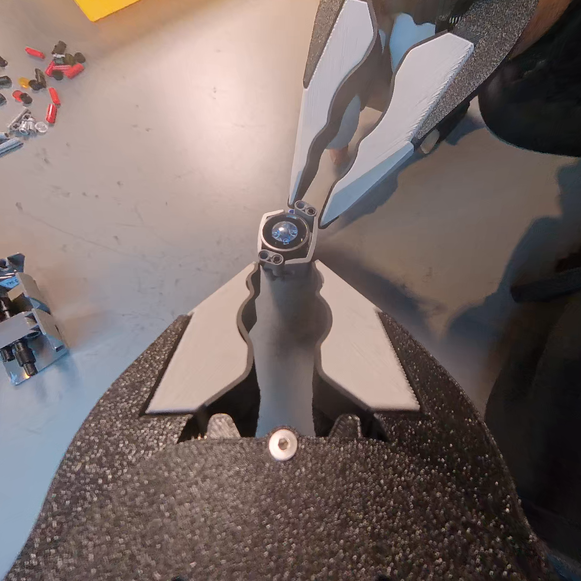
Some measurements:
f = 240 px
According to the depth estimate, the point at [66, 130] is 8.0 in from the camera.
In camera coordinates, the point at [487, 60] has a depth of 4.1 in.
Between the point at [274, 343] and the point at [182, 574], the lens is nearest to the point at [182, 574].
